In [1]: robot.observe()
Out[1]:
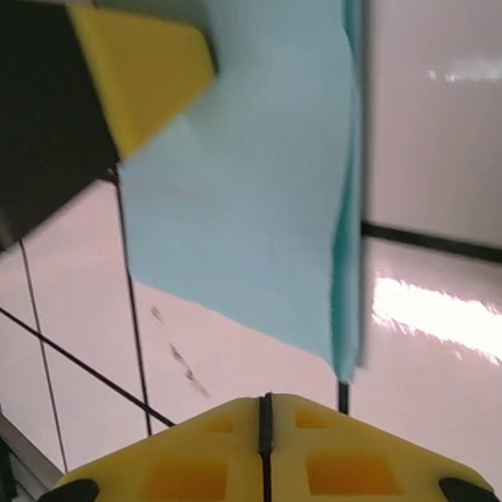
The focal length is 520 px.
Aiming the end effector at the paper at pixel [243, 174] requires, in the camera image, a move up.
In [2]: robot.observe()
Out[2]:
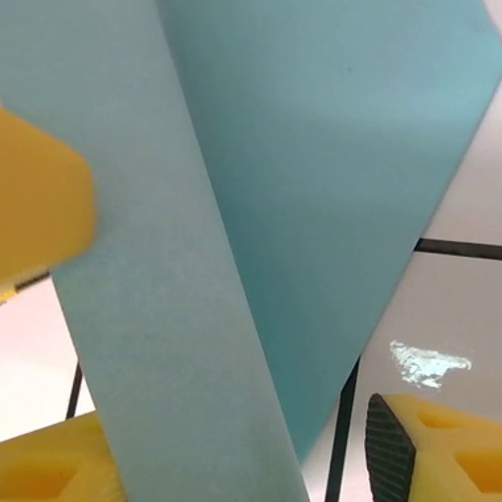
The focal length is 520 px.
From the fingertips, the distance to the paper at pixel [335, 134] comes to 99 millimeters.
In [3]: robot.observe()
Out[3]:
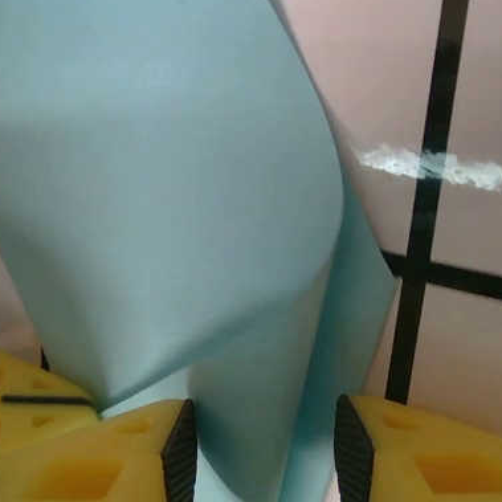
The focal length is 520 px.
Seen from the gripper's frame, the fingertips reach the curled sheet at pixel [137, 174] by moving 29 millimeters left, 31 millimeters up and 43 millimeters forward.
